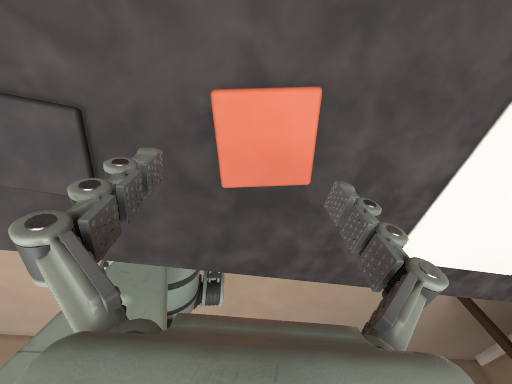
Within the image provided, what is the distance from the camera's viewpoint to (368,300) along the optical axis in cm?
165.2

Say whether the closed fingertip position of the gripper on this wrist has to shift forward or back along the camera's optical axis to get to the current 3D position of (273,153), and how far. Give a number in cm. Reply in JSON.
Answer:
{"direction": "forward", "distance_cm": 4.6}

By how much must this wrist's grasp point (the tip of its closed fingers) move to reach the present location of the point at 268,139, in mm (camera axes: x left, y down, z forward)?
(-15, -38, 39)

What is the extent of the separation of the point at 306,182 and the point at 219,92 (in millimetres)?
114

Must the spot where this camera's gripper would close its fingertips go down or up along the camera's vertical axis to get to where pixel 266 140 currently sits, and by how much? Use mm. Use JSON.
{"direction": "up", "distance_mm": 37}

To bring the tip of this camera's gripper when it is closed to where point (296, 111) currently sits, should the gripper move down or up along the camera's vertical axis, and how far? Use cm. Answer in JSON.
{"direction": "up", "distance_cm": 5.8}

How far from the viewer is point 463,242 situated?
10.74 inches

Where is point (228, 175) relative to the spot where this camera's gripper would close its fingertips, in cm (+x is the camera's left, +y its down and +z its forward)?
(2.2, -0.7, 5.6)

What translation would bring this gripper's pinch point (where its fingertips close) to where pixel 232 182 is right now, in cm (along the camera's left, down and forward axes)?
(1.9, -0.1, 6.0)

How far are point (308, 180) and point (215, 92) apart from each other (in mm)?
116

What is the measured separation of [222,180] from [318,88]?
11.5cm

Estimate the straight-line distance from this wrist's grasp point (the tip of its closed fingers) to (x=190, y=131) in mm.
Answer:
81

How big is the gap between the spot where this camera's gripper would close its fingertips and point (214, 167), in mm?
72

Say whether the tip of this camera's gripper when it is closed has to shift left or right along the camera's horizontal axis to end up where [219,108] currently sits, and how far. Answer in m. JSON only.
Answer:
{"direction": "left", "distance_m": 0.026}

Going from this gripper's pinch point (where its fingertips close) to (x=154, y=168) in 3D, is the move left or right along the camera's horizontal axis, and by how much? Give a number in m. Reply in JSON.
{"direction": "left", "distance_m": 0.056}

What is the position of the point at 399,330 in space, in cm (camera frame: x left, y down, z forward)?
(-4.5, 4.3, 6.7)

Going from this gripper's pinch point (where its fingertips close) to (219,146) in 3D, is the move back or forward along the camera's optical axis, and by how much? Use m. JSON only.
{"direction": "forward", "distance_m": 0.041}

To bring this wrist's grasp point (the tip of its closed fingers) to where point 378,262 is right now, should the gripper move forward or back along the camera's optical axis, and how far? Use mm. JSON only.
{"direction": "back", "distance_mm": 49}

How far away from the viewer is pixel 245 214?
241mm

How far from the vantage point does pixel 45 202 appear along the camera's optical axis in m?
0.223
